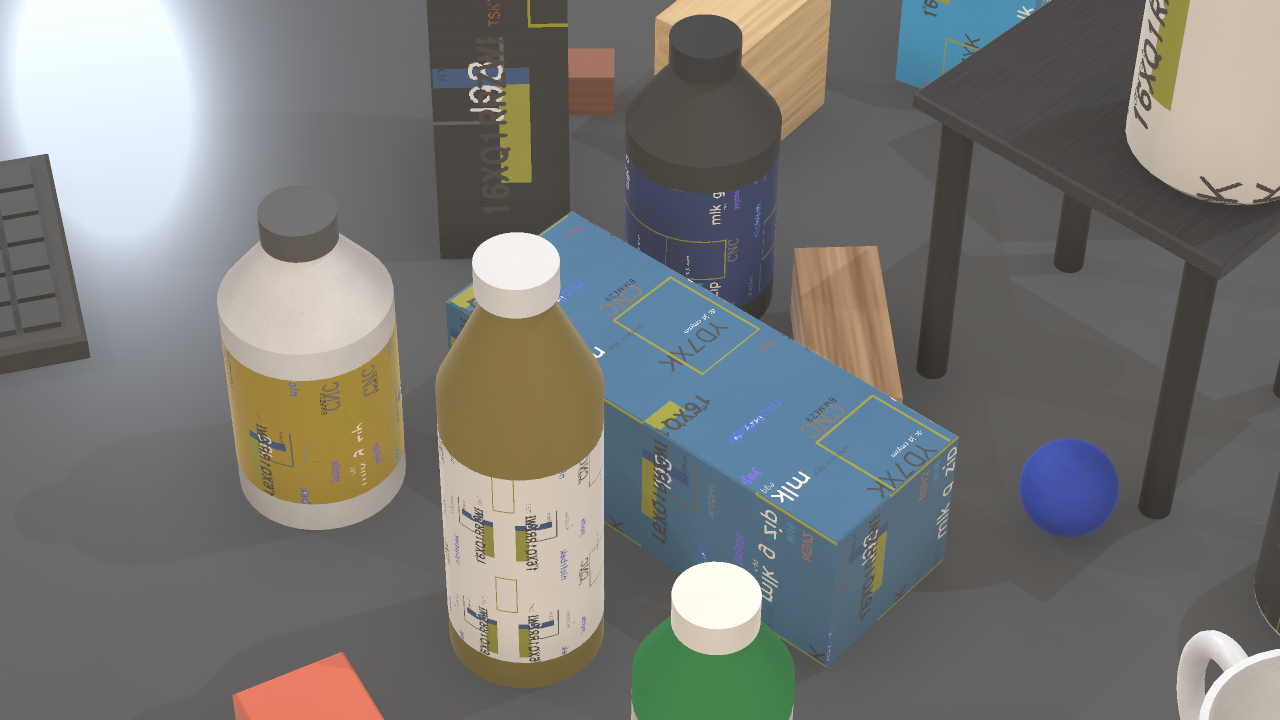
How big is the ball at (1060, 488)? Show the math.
Actual size: about 3.9 cm
Opposite edges: (1019, 488), (1119, 488)
Size in the image = 1119 - 1019 = 100 px
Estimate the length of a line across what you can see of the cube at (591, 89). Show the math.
Actual size: about 3.2 cm
Opposite edges: (591, 48), (591, 115)
Size in the image = 115 - 48 = 67 px
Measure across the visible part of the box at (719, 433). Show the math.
Actual size: about 10.2 cm
Opposite edges: (650, 553), (779, 332)
Size in the image = sqrt((779 - 650)^2 + (553 - 332)^2) = 256 px
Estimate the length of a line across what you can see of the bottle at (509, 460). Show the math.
Actual size: about 5.9 cm
Opposite edges: (439, 460), (603, 460)
Size in the image = 603 - 439 = 164 px
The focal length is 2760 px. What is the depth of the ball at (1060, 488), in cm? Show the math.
Distance from the camera = focal length * actual size / size in the image = 2760 * 3.9 / 100 = 107.6 cm
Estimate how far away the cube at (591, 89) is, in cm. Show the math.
Distance from the camera = focal length * actual size / size in the image = 2760 * 3.2 / 67 = 131.8 cm
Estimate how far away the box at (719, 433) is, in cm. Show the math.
Distance from the camera = focal length * actual size / size in the image = 2760 * 10.2 / 256 = 110.0 cm
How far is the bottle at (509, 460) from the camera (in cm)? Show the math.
Distance from the camera = focal length * actual size / size in the image = 2760 * 5.9 / 164 = 99.3 cm
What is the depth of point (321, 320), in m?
1.044
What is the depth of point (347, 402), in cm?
106.7
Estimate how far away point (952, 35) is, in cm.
129.3
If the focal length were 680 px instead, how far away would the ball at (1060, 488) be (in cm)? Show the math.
Distance from the camera = focal length * actual size / size in the image = 680 * 3.9 / 100 = 26.5 cm
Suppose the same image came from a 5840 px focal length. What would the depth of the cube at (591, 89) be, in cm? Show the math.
Distance from the camera = focal length * actual size / size in the image = 5840 * 3.2 / 67 = 278.9 cm
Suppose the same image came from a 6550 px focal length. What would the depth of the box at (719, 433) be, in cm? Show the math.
Distance from the camera = focal length * actual size / size in the image = 6550 * 10.2 / 256 = 261.0 cm
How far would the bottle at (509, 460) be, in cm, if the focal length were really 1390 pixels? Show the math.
Distance from the camera = focal length * actual size / size in the image = 1390 * 5.9 / 164 = 50.0 cm
